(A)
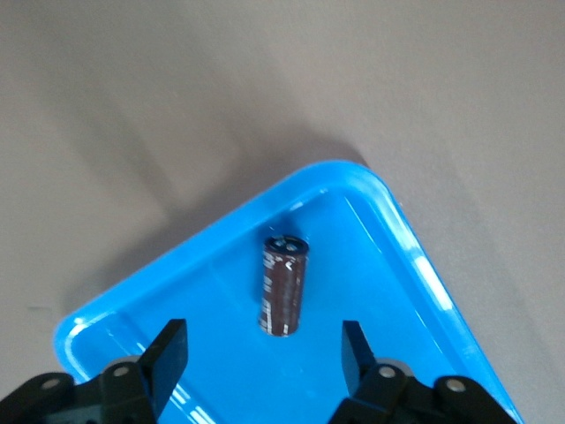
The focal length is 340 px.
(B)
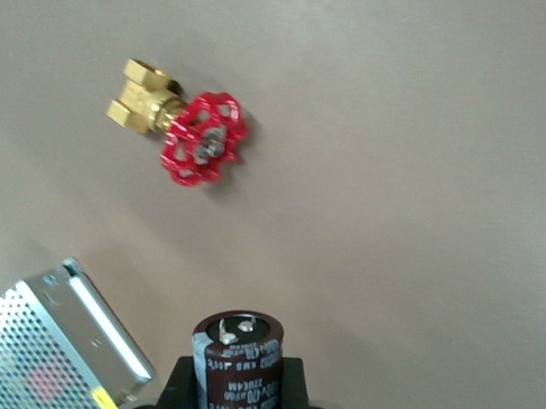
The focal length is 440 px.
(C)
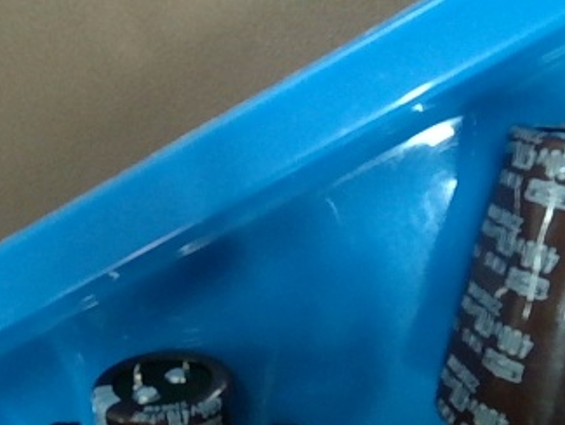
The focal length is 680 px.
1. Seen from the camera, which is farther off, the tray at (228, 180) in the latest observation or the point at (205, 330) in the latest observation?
point at (205, 330) in the latest observation
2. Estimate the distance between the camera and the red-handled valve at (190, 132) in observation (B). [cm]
20.4
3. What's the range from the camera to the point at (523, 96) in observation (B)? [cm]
21.1
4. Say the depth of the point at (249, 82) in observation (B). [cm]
24.1
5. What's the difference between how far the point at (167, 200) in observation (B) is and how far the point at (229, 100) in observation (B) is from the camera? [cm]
4.6
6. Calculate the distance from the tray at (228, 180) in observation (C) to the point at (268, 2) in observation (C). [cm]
4.7
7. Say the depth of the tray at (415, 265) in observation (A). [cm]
19.9
